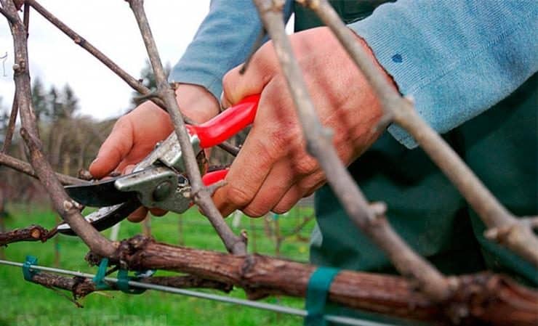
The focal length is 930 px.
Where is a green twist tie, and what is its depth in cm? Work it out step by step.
Pixel: (101, 275)
Edge pixels: (99, 289), (104, 258)
Apparent span = √((104 − 99)² + (289 − 258)²) = 31 px
Actual span ≈ 2.1 cm
Depth = focal length × actual span / apparent span = 930 × 2.1 / 31 = 63.0 cm
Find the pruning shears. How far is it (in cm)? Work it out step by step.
Pixel: (161, 172)
Edge pixels: (63, 233), (257, 108)
Apparent span = √((257 − 63)² + (233 − 108)²) = 231 px
Actual span ≈ 17.7 cm
Depth = focal length × actual span / apparent span = 930 × 17.7 / 231 = 71.3 cm
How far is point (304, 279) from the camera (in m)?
0.482
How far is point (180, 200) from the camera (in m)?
0.739
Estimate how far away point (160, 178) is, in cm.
70.1
